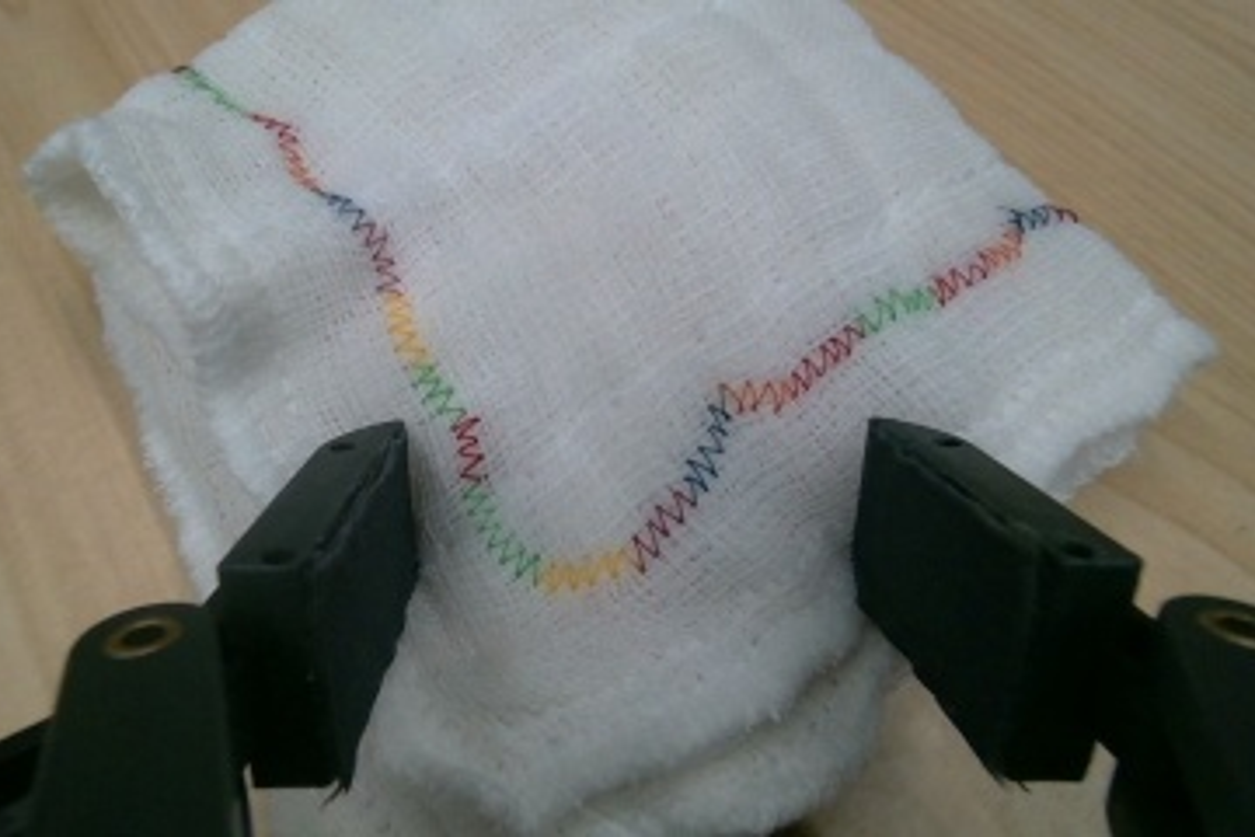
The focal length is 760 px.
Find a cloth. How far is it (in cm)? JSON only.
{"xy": [618, 235], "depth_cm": 9.9}
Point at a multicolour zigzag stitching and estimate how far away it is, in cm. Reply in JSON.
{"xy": [747, 395], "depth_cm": 9.2}
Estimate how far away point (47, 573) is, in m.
0.110
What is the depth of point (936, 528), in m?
0.073
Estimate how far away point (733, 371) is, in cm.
9.3
